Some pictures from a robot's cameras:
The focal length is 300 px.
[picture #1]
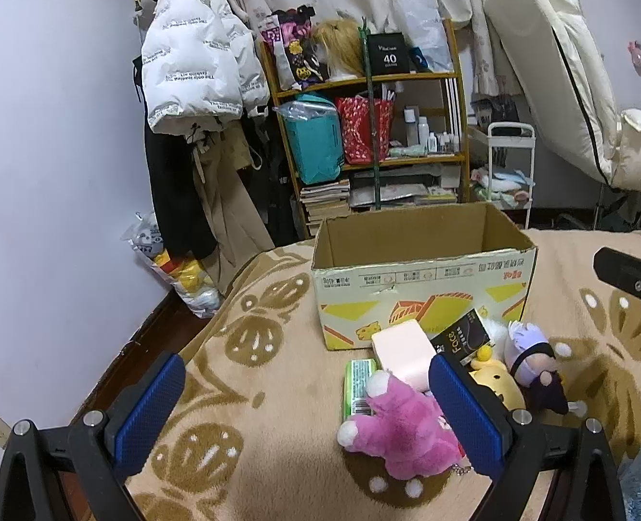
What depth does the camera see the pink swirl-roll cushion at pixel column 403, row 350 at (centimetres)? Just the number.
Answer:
25.9
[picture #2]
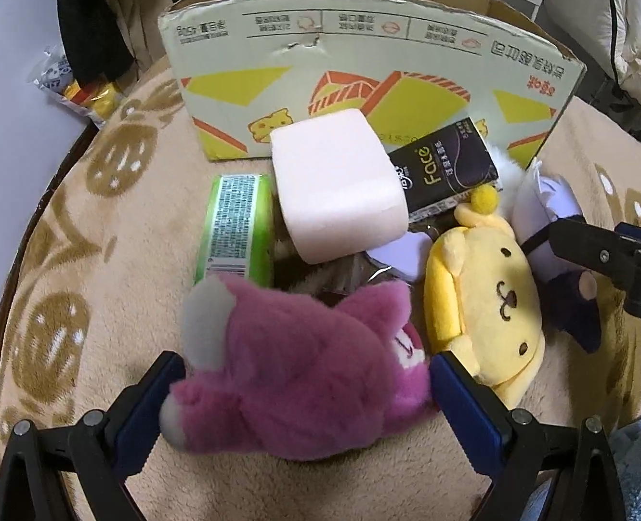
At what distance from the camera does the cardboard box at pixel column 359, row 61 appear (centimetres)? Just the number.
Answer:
12.5
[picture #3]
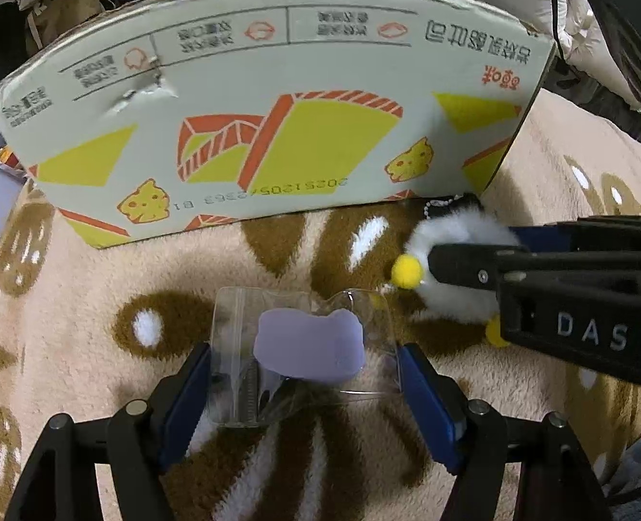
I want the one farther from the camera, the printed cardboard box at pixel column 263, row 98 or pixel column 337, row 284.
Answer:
pixel column 337, row 284
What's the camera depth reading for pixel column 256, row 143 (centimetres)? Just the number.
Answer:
10.7
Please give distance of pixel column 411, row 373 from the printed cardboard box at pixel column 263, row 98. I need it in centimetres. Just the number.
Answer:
10.8
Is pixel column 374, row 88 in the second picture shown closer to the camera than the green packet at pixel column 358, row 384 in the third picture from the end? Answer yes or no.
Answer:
yes
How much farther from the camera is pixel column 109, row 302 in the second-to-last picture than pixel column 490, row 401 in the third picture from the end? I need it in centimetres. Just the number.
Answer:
9.2
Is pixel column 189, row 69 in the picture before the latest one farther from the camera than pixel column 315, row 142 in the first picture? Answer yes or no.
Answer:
no
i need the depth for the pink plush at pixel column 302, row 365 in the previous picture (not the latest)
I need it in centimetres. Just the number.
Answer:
7.8
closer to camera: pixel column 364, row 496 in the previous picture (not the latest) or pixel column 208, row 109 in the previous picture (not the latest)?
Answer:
pixel column 364, row 496 in the previous picture (not the latest)
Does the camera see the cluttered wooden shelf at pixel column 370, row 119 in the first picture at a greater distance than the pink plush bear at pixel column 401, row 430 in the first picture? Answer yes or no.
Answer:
yes
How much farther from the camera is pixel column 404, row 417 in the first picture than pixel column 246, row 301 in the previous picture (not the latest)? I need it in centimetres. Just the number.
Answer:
9.1
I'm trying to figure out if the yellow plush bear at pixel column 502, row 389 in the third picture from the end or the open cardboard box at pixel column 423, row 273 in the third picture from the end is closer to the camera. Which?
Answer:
yellow plush bear
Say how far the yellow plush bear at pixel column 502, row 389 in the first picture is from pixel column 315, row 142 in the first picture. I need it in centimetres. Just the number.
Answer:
94.4
